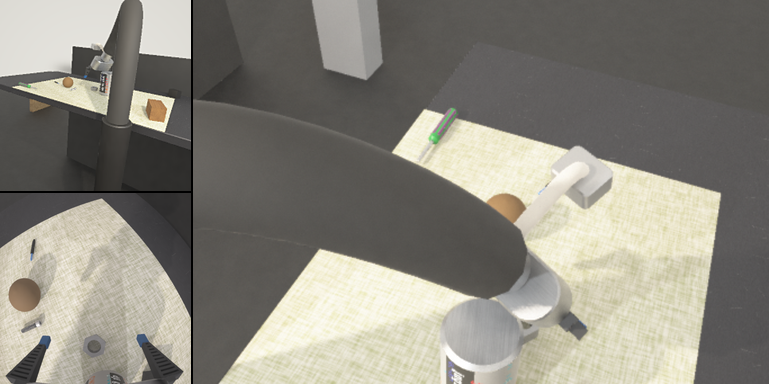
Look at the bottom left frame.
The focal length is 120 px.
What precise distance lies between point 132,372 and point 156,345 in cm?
6.0

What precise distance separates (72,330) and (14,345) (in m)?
0.127

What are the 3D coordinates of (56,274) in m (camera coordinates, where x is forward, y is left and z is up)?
(0.224, 0.073, 0.026)

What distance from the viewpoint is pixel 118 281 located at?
0.216 meters

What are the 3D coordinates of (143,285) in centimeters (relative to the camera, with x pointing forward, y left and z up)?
(21.2, -8.7, 0.5)

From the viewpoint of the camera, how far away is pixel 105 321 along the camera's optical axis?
198 millimetres

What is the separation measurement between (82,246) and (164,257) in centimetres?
17.0

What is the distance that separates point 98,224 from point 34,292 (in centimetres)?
19.7

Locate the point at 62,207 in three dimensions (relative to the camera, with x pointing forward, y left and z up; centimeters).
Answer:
(27.8, 8.9, 21.7)

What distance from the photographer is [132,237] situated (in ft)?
0.792

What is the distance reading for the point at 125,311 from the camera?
0.201m

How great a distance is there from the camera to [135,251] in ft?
0.761

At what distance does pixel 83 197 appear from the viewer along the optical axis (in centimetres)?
28.8

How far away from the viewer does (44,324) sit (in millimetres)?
199

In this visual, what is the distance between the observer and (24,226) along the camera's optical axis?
26.7 centimetres

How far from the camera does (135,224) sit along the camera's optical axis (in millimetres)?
253
